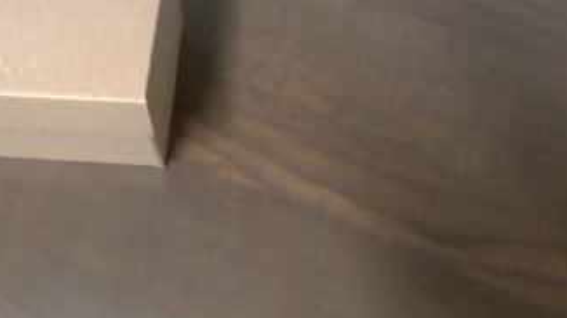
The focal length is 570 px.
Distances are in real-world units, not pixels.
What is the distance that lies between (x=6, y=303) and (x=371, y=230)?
0.260 m

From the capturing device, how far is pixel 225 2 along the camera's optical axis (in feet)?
1.577

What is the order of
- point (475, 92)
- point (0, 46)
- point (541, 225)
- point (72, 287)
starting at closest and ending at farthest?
point (0, 46)
point (72, 287)
point (541, 225)
point (475, 92)

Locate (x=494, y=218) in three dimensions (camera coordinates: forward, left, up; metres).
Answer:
(0.417, -0.147, -0.043)

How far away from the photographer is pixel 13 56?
1.074 feet

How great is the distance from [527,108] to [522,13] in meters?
0.090

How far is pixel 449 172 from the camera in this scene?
0.430 m

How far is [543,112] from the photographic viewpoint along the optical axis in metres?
0.456

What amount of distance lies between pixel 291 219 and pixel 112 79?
0.160 meters

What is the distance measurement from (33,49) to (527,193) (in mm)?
350

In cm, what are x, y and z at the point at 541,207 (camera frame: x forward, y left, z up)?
(42.3, -18.1, -3.5)

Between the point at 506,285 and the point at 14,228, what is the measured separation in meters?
0.346

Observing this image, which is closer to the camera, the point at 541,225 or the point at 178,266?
the point at 178,266

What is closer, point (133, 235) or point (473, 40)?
point (133, 235)

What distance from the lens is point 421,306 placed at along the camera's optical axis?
1.268ft

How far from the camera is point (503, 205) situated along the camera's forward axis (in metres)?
0.421

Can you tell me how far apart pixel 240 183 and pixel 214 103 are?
70 millimetres

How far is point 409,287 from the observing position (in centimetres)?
39.2

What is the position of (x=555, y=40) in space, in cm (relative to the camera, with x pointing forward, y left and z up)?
(48.5, -21.4, 9.3)

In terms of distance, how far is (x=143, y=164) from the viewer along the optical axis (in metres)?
0.410

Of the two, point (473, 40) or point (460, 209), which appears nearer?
point (460, 209)

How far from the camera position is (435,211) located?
416 mm

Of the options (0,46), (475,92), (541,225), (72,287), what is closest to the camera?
(0,46)
